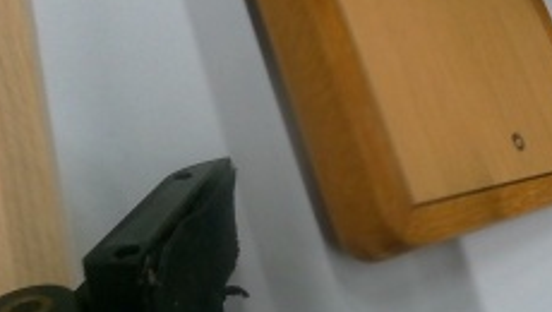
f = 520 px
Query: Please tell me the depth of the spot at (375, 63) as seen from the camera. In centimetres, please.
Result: 13.8
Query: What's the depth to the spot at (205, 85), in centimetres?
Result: 14.4
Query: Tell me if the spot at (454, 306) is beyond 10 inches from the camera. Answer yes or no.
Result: no
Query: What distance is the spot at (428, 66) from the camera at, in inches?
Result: 5.8
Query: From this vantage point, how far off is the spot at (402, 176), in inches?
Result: 4.9
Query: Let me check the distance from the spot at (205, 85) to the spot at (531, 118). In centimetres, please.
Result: 10.3
